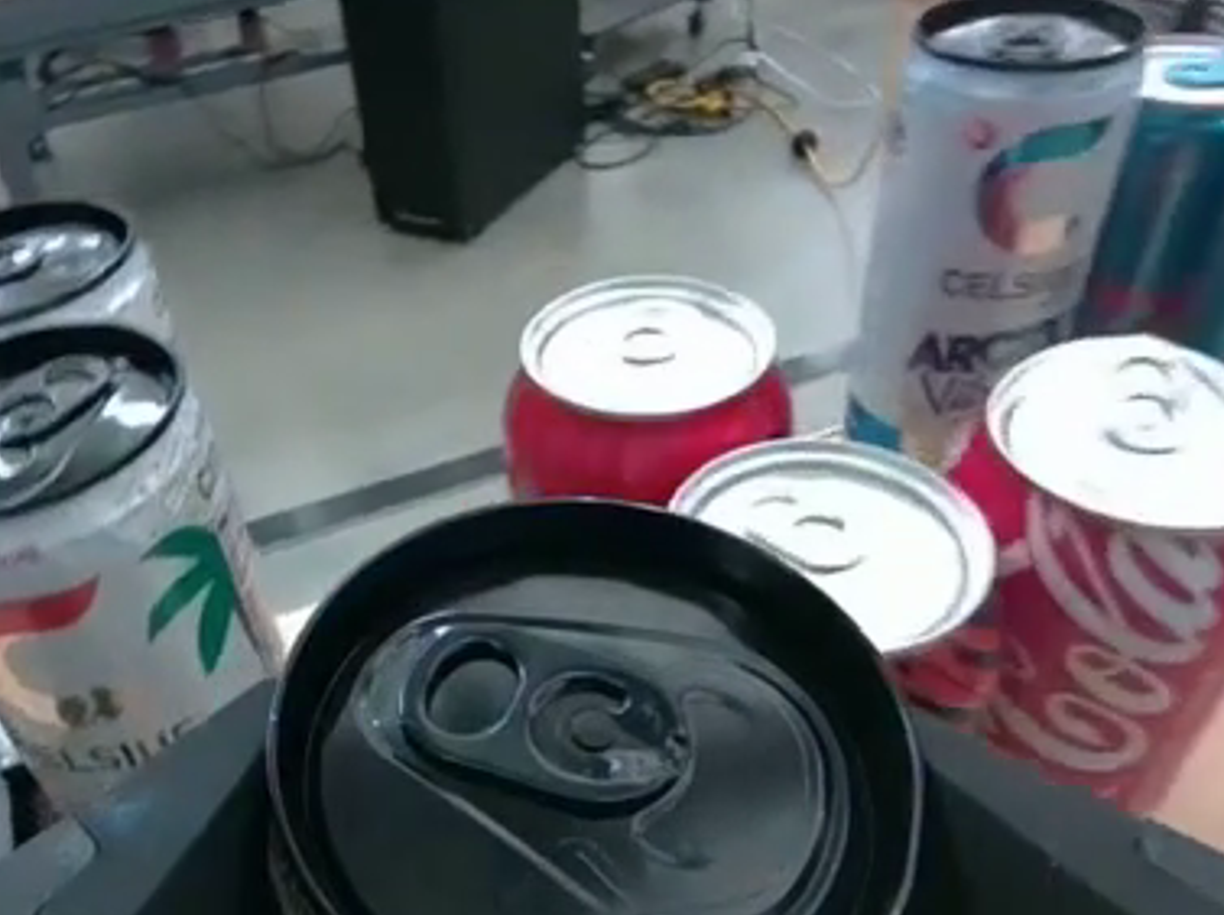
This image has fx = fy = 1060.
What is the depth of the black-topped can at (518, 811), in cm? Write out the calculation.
Physical size ≈ 5.3 cm
Edges: (277, 811), (917, 811)
Size in the image = 917 - 277 = 640 px
Distance from the camera = focal length * physical size / size in the image = 1060 * 5.3 / 640 = 8.8 cm
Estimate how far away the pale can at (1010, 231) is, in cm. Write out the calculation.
Physical size ≈ 5.3 cm
Edges: (881, 206), (1091, 248)
Size in the image = sqrt((1091 - 881)^2 + (248 - 206)^2) = 214 px
Distance from the camera = focal length * physical size / size in the image = 1060 * 5.3 / 214 = 26.3 cm
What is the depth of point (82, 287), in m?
0.207
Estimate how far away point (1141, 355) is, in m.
0.201
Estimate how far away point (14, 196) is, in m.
2.595
